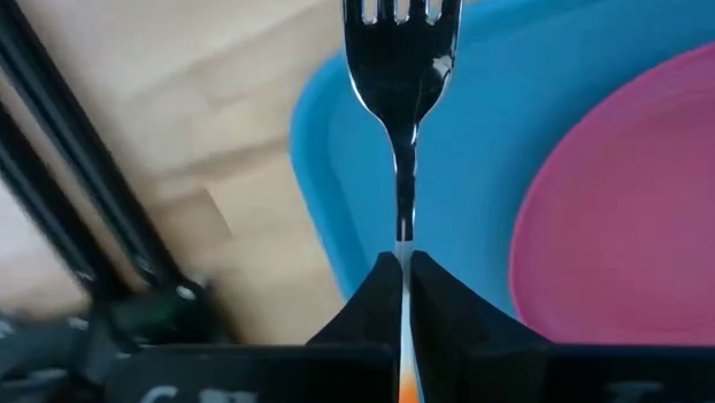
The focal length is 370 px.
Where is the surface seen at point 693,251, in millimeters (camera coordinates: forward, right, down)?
(258, 240, 36)

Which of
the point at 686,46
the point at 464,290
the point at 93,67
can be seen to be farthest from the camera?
the point at 93,67

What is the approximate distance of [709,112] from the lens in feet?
0.732

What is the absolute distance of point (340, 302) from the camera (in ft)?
1.010

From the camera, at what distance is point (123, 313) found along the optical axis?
0.965 ft

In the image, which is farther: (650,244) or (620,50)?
(650,244)

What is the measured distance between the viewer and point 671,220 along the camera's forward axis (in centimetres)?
25.1

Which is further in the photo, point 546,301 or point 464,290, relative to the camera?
point 546,301

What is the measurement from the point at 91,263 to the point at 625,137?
1.307 feet

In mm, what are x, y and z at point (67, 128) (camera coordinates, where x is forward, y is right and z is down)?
(256, -199, -50)

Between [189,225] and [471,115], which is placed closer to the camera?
[471,115]

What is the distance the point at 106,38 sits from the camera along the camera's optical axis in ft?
0.819

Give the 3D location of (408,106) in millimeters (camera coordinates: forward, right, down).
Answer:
(96, 13, -25)

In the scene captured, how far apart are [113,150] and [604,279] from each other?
37.7cm

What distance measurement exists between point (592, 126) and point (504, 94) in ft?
0.183

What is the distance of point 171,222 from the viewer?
0.966 feet

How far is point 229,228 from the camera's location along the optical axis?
0.293 m

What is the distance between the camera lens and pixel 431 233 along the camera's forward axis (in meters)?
0.280

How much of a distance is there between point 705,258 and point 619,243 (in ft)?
0.206

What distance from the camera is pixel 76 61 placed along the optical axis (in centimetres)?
25.6

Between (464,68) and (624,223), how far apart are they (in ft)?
0.513

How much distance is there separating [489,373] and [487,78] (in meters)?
0.228

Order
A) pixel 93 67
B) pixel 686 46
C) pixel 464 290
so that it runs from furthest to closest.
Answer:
pixel 93 67 → pixel 686 46 → pixel 464 290
